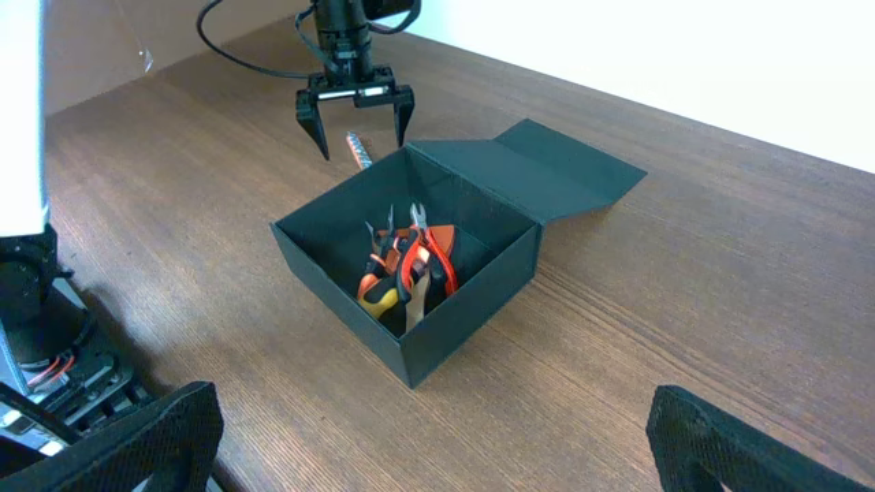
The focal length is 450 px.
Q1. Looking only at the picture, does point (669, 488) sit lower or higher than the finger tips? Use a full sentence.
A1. Point (669, 488) is lower in the picture.

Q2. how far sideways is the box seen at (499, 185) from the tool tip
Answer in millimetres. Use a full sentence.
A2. The side-to-side move that centers the gripper on the box seen at (499, 185) is 68 millimetres right.

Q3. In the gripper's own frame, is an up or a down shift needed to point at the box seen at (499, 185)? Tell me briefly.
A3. Go down.

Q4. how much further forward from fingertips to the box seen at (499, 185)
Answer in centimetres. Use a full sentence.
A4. Only counting the approach direction, the box seen at (499, 185) is forward of the fingertip plane by 38.9 centimetres.

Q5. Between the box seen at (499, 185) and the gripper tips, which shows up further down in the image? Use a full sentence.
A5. In the image, the gripper tips appear further down.

